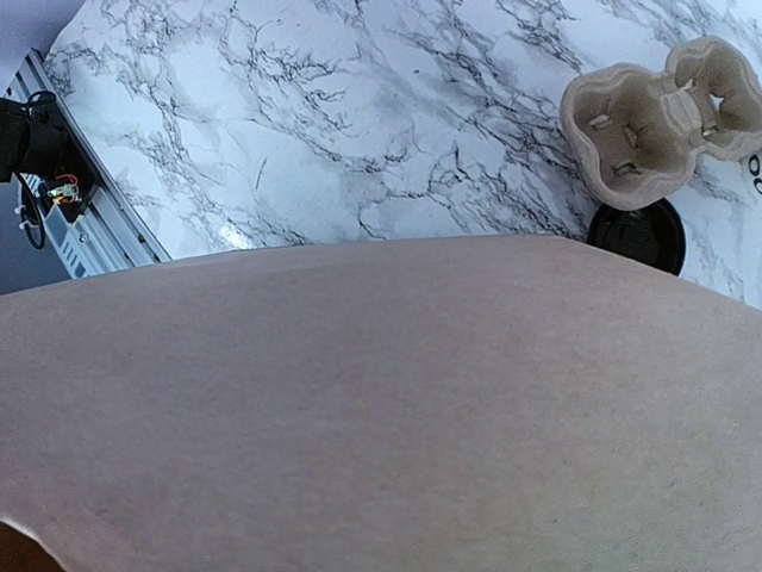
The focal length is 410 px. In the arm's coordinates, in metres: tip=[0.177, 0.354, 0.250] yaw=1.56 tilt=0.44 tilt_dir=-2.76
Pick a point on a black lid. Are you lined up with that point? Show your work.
Black lid: at (647, 235)
Where the gripper would land: (424, 331)
Gap right in the image ≈ 0.189 m
Gap up in the image ≈ 0.079 m
Image right, in the arm's axes = (cos(yaw), sin(yaw)) = (cos(1.56), sin(1.56)) = (0.011, 1.000)
Image up, in the arm's axes = (-sin(yaw), cos(yaw)) = (-1.000, 0.011)
Move = gap right × image right + gap up × image up = 0.189 × (0.011, 1.000) + 0.079 × (-1.000, 0.011) = (-0.077, 0.190) m
Goal = tip + move = (0.177, 0.354) + (-0.077, 0.190) = (0.100, 0.544) m
Distance to move = √((-0.077)² + 0.190²) = 0.205 m
Lined up (within 0.02 m)? 0.205 ≥ 0.02, so no
